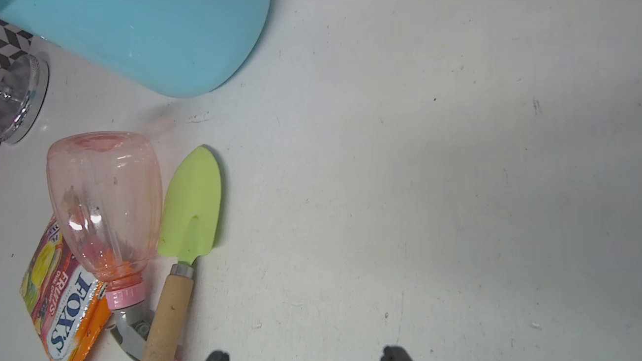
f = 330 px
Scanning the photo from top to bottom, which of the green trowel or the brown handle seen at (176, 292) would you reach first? the green trowel
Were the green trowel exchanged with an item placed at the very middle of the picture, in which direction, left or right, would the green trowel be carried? right
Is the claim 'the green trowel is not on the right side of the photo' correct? yes
